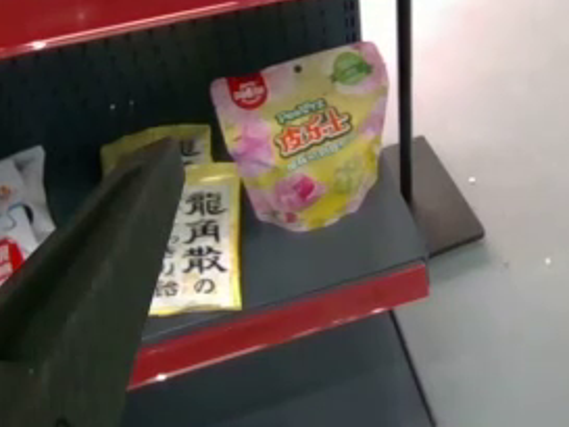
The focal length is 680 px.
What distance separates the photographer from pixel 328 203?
0.79m

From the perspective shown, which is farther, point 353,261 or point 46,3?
point 353,261

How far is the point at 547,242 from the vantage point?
4.619 feet

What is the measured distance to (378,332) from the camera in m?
1.17

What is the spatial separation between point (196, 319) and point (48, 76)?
1.150 ft

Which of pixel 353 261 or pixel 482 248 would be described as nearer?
pixel 353 261

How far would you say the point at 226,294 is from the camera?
748mm

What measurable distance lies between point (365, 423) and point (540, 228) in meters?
0.62

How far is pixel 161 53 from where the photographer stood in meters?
0.87

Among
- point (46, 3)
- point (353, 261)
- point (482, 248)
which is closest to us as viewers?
point (46, 3)

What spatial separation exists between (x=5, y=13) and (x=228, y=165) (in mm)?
450

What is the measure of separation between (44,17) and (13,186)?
0.45 meters

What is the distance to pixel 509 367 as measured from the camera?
4.117ft

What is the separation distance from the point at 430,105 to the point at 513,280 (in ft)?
1.72

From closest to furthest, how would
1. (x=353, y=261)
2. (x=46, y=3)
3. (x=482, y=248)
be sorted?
1. (x=46, y=3)
2. (x=353, y=261)
3. (x=482, y=248)

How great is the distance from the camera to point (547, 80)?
5.541 feet

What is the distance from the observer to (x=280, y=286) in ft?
2.51

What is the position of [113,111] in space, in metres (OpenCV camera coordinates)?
(-0.210, -0.130, 0.906)

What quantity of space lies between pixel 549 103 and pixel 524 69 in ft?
0.42

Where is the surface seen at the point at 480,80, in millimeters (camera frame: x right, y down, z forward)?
(506, -344, 1709)

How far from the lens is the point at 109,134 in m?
0.93

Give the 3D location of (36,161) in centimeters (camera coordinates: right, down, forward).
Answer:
(-29.2, -6.4, 87.8)
